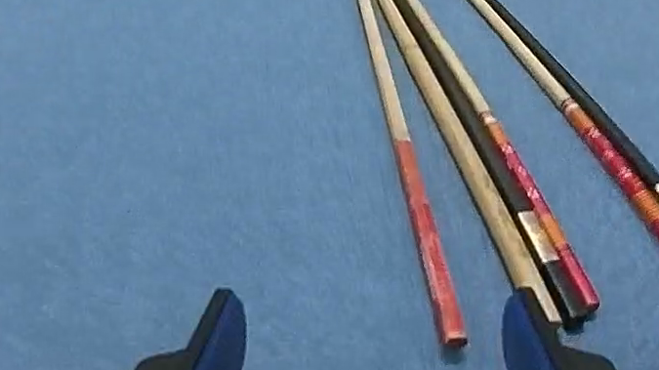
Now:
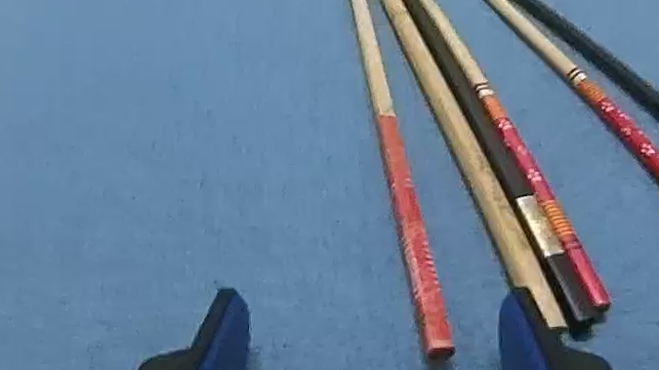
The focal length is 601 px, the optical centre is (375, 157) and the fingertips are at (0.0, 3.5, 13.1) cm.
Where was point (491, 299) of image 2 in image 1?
[497, 299]
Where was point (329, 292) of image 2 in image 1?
[357, 292]
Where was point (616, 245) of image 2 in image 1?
[606, 253]
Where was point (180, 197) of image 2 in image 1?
[214, 208]
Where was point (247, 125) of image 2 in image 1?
[276, 145]
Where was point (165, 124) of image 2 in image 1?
[198, 142]
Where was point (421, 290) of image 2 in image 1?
[438, 291]
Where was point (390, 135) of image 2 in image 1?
[406, 156]
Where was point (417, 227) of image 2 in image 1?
[433, 238]
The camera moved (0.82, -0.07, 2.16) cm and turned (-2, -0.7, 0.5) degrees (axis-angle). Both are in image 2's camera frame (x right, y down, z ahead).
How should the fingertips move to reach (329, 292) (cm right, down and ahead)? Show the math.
Match in image 1: (357, 292)
Lens distortion: small
With the camera's turn undone = (357, 292) rotated by (2, 0.7, -0.5) degrees = (366, 270)
Parallax in x = 366 − 329 = 37 px
Pixels from centre = 366 − 375 = -9 px
Depth = (focal length × move right − pixels from centre × move ahead) / parallax = (601 × 0.82 − (-9) × 2.16) / 37 = (492.82 − (-19.44)) / 37 = 512.26 / 37 = 13.8 cm
Right of the camera = (x − centre x) × depth / focal length = (329 − 375) × 13.8 / 601 = -1.1 cm
Down from the camera = (y − centre y) × depth / focal length = (292 − 157) × 13.8 / 601 = 3.1 cm
From the fingertips = (right, down, depth) − fingertips = (-1.1, 3.1, 13.8) − (0.0, 3.5, 13.1) = (-1.1, -0.4, 0.7) cm
Between the fingers? maybe
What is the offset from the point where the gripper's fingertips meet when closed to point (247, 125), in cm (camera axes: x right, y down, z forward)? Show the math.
Match in image 1: (276, 145)
Lens distortion: small
With the camera's turn undone = (276, 145) rotated by (2, 0.7, -0.5) degrees = (283, 125)
Parallax in x = 283 − 247 = 36 px
Pixels from centre = 283 − 375 = -92 px
Depth = (focal length × move right − pixels from centre × move ahead) / parallax = (601 × 0.82 − (-92) × 2.16) / 36 = (492.82 − (-198.72)) / 36 = 691.54 / 36 = 19.2 cm
Right of the camera = (x − centre x) × depth / focal length = (247 − 375) × 19.2 / 601 = -4.1 cm
Down from the camera = (y − centre y) × depth / focal length = (125 − 157) × 19.2 / 601 = -1.0 cm
From the fingertips = (right, down, depth) − fingertips = (-4.1, -1.0, 19.2) − (0.0, 3.5, 13.1) = (-4.1, -4.5, 6.1) cm
Between the fingers? no
